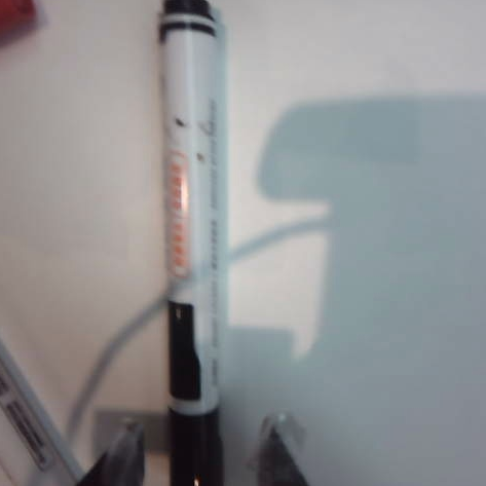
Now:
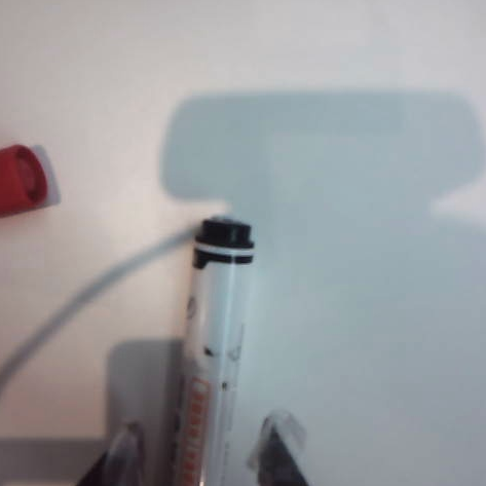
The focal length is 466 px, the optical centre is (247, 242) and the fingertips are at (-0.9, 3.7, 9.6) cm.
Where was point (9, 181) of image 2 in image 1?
[1, 1]
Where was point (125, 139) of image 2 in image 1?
out of view
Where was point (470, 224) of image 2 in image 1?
out of view
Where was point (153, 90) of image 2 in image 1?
out of view
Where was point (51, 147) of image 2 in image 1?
out of view
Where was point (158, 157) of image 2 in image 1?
out of view
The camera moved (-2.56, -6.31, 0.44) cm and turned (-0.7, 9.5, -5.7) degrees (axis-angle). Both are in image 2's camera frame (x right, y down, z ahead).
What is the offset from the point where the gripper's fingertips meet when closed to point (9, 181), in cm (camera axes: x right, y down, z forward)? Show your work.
Same point in image 1: (1, 1)
Lens distortion: small
With the camera's turn undone = (1, 1) rotated by (0.7, -9.5, 5.7) degrees = (-81, -63)
Disparity in y = -63 − 181 = -244 px
Pixels from centre = -63 − 242 = -305 px
Depth = (focal length × move down − pixels from centre × move ahead) ÷ disparity = (466 × (-6.31) − (-305) × 0.44) ÷ (-244) = (-2940.46 − (-134.2)) ÷ (-244) = -2806.26 ÷ (-244) = 11.5 cm
Right of the camera = (x − centre x) × depth ÷ focal length = (9 − 247) × 11.5 ÷ 466 = -5.9 cm
Down from the camera = (y − centre y) × depth ÷ focal length = (181 − 242) × 11.5 ÷ 466 = -1.5 cm
Offset = (right, down, depth) − fingertips = (-5.9, -1.5, 11.5) − (-0.9, 3.7, 9.6) = (-5.0, -5.2, 1.9) cm
Is that point where the fingertips would close? no
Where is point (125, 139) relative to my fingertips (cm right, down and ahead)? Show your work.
Same point in image 1: out of view, so can't triangulate
Depth ≈ 12.3 cm
Right of the camera = (x − centre x) × depth ÷ focal length = (125 − 247) × 12.3 ÷ 466 = -3.2 cm
Down from the camera = (y − centre y) × depth ÷ focal length = (139 − 242) × 12.3 ÷ 466 = -2.7 cm
Offset = (right, down, depth) − fingertips = (-3.2, -2.7, 12.3) − (-0.9, 3.7, 9.6) = (-2.3, -6.4, 2.7) cm
Is that point where the fingertips would close? no
